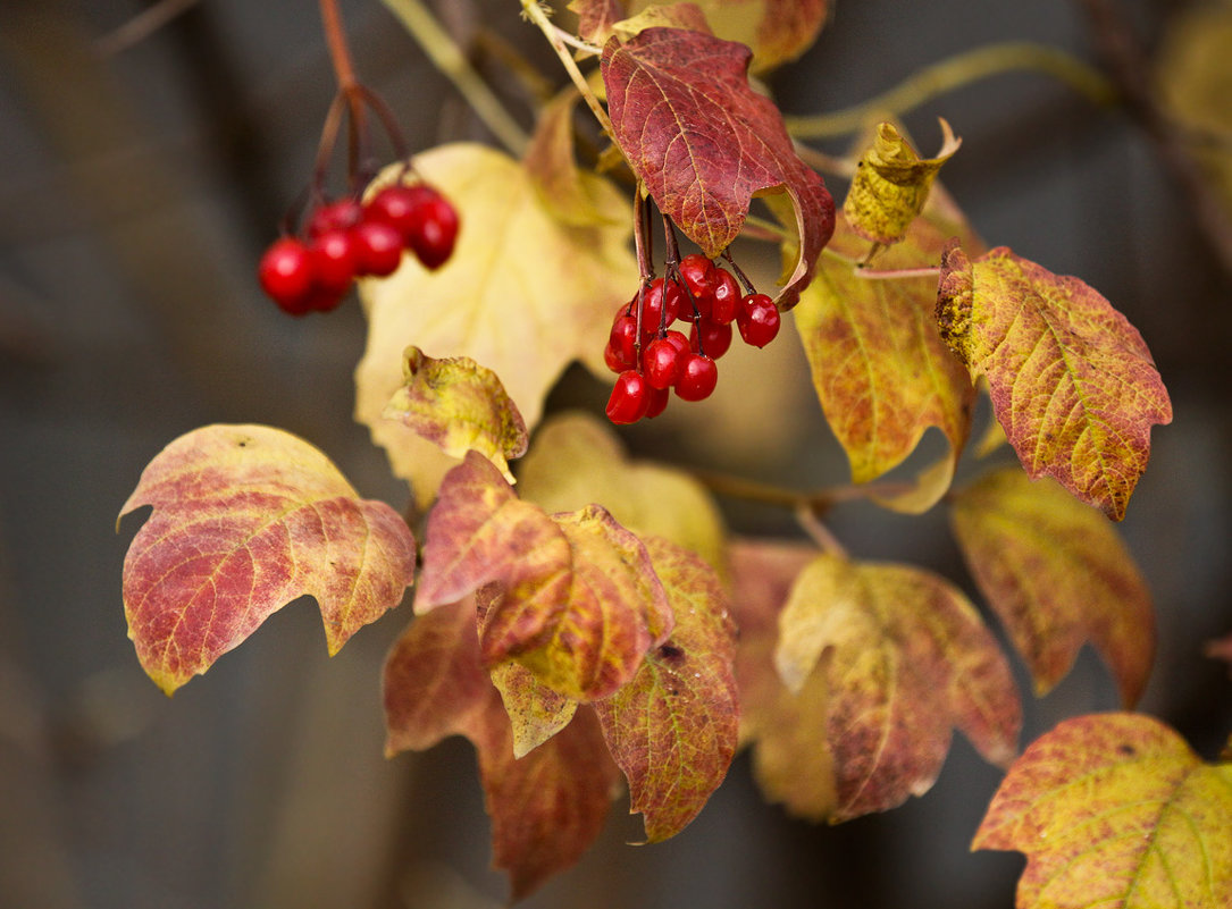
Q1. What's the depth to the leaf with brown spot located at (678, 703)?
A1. approx. 10.5 inches

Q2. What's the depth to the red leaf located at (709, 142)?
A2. approx. 9.9 inches

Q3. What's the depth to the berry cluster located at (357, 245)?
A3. approx. 14.0 inches

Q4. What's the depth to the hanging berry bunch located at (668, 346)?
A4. approx. 10.4 inches

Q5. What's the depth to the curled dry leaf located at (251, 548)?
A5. approx. 10.6 inches

